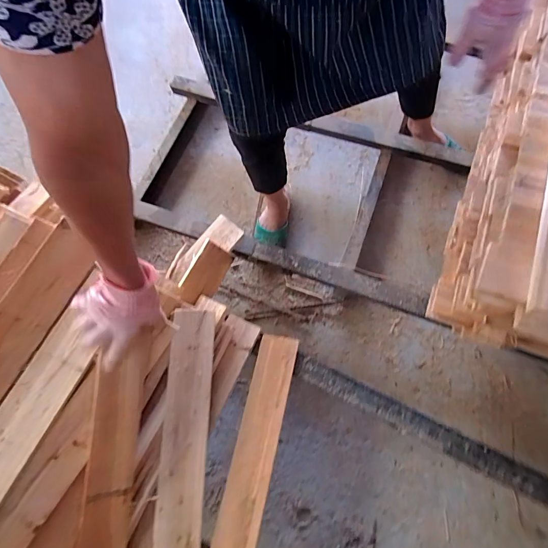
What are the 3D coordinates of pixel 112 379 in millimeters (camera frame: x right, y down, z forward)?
(-268, 172, 644)

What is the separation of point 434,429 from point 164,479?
1.717 ft

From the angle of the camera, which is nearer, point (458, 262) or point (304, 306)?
point (458, 262)

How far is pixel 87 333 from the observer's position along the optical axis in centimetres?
58.0

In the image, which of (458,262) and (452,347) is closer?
(458,262)

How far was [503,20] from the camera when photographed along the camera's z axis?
0.40 m

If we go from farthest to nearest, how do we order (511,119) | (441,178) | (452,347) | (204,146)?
(204,146), (441,178), (452,347), (511,119)

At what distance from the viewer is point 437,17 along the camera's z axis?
0.55m

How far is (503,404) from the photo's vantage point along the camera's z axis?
821 millimetres

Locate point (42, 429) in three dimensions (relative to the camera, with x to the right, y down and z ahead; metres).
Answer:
(-0.368, 0.246, 0.639)

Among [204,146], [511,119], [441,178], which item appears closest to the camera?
[511,119]

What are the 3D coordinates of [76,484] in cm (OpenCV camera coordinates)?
(-31.9, 34.2, 65.2)

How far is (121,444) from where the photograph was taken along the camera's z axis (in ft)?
2.18

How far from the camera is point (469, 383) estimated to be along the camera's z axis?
85.3 cm

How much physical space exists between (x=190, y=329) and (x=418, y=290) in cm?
59.8

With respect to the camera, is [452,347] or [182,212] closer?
[452,347]

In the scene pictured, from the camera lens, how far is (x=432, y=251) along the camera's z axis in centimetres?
95.0

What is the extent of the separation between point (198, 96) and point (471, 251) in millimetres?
971

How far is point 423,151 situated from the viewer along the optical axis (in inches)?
36.49

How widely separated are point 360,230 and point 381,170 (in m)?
0.21

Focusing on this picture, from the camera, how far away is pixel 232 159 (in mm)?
1140

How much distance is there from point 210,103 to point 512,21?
962 millimetres

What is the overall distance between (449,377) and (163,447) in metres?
0.67
